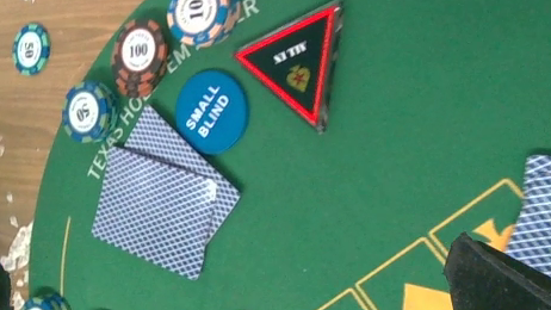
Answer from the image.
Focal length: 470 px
The small blind token at 212,105 lies roughly 18.2 centimetres from the fingertips.
Measured from the fingertips, the card at 154,210 is 20.4 centimetres away.
